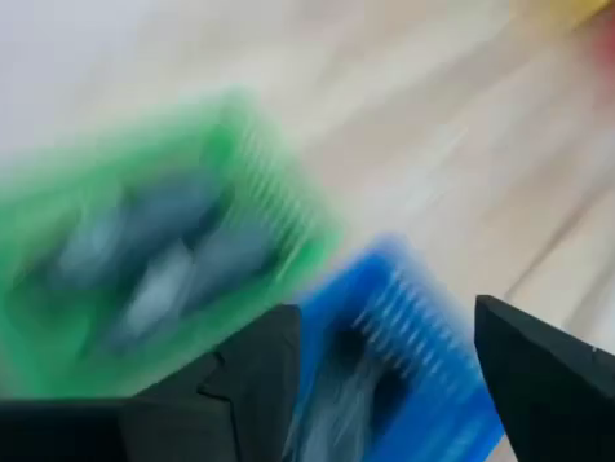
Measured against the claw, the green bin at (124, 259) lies left.
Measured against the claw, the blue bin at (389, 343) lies right.
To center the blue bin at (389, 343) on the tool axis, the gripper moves 1.2 centimetres right and 7.3 centimetres down.
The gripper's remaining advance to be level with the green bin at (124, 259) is 11.4 centimetres.
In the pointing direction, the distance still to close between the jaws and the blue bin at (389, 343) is 9.3 centimetres.
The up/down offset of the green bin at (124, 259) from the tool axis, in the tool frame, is 3.4 centimetres down.
